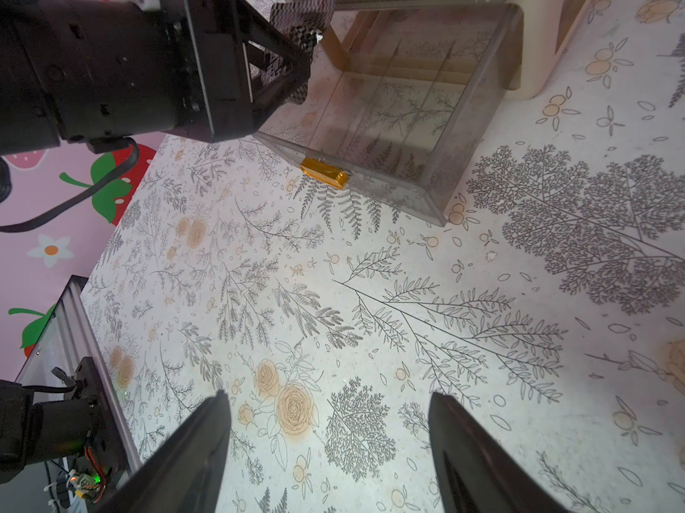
In this image, the depth of the point at (307,69) is roughly 19.9 centimeters.
From the viewpoint of this photo, the point at (221,88) is 14.2 centimeters away.
Straight-line distance, the point at (144,93) to the point at (222,495): 30.5 centimeters.
Of the point at (222,495) and the point at (358,52), the one in front from the camera's view is the point at (222,495).
The point at (27,438) appears at a camera distance of 30.1 centimeters.
